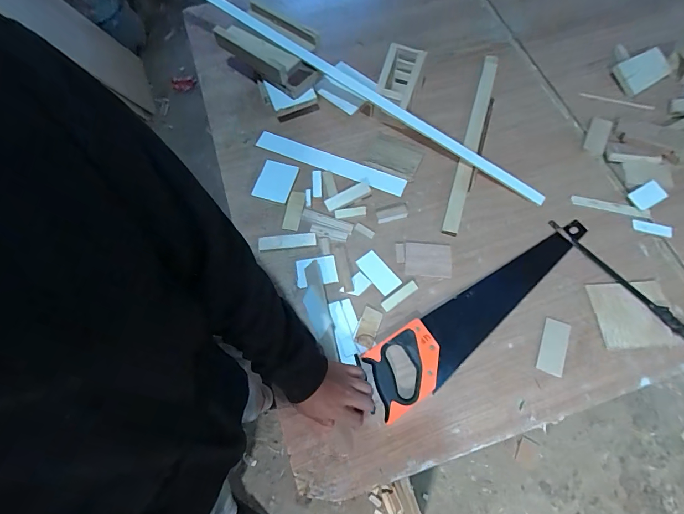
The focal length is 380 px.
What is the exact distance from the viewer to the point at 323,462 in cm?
60.0

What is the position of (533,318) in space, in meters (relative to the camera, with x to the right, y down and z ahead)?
(0.348, 0.111, 0.683)

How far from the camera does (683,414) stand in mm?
1322

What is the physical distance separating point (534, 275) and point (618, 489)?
1.031 m

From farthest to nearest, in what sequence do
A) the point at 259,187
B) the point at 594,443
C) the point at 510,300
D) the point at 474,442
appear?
the point at 594,443 > the point at 259,187 > the point at 510,300 > the point at 474,442

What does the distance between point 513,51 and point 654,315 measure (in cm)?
69.1

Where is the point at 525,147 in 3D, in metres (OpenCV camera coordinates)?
(0.409, -0.245, 0.838)

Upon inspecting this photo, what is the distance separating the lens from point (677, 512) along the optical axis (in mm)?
1190

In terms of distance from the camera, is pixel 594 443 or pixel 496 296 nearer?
pixel 496 296

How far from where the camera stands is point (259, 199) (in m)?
0.792

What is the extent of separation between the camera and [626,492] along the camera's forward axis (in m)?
1.216

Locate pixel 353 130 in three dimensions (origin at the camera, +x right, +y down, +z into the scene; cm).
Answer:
(2.8, -29.7, 88.5)

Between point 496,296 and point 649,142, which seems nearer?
point 496,296

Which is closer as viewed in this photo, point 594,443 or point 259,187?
point 259,187

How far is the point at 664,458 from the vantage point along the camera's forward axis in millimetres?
1254

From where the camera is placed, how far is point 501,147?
838mm

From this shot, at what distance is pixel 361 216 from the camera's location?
0.764 metres

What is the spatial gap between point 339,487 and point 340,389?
16.5cm

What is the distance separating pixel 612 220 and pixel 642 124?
0.251 meters

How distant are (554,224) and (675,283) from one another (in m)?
0.234

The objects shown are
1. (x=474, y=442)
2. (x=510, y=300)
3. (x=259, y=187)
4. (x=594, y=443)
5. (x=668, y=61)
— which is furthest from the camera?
(x=594, y=443)

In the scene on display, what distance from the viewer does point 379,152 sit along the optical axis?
0.816 metres

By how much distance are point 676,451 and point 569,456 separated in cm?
36.7
